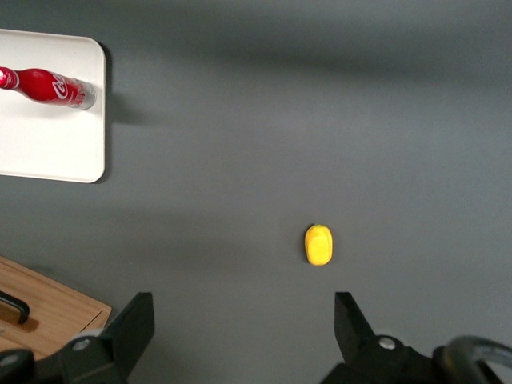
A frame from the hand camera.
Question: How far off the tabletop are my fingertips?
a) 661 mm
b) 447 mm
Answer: b

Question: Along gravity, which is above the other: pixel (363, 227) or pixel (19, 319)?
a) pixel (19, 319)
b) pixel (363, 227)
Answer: a

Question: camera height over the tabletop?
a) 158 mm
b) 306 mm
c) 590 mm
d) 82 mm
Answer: c

